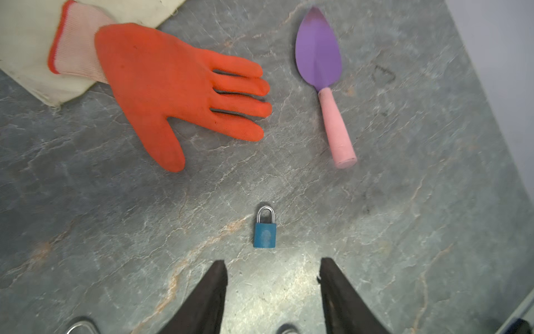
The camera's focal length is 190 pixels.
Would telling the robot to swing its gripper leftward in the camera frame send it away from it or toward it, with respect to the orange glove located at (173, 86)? toward it
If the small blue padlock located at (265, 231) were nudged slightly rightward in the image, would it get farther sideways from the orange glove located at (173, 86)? yes
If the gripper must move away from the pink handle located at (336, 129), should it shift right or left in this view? left
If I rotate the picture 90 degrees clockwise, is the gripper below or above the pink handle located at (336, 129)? above
